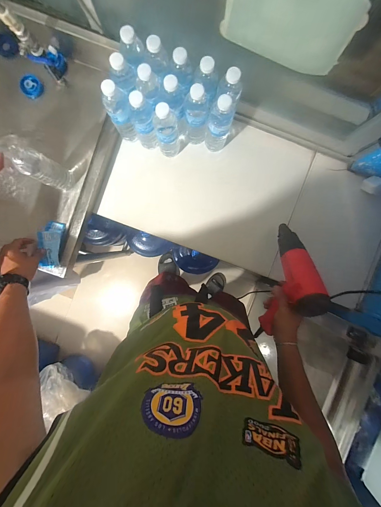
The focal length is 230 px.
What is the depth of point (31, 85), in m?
0.675
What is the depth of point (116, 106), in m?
0.589
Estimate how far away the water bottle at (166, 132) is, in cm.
63.5
